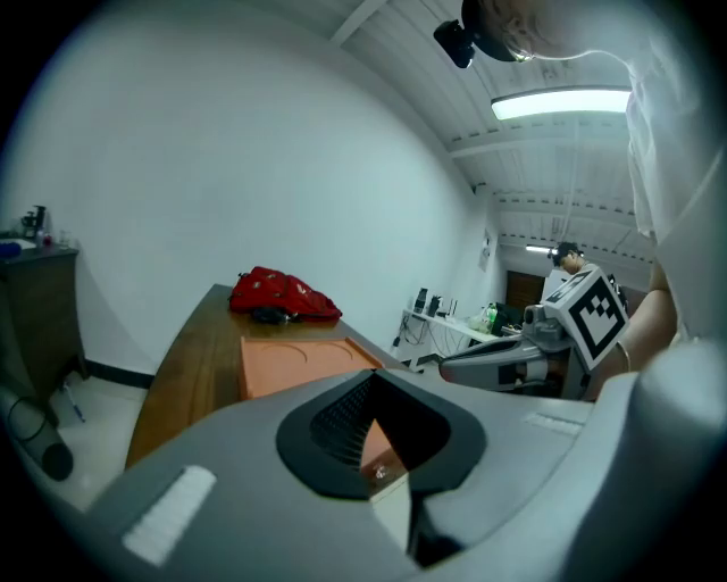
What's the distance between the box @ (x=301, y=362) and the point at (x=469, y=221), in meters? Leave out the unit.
2.78
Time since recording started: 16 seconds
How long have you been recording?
16 seconds
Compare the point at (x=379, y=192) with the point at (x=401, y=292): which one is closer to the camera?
point at (x=379, y=192)
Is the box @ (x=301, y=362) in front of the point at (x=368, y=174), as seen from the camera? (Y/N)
Y
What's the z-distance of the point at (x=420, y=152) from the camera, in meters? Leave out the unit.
1.34
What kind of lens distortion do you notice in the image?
Strong fisheye curvature with dark corners
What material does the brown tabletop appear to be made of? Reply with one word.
Wood
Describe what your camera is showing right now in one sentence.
A fisheye view past a grey gripper shows a wooden table holding an orange tray and a red fabric item, in a white-walled room with people on the right.
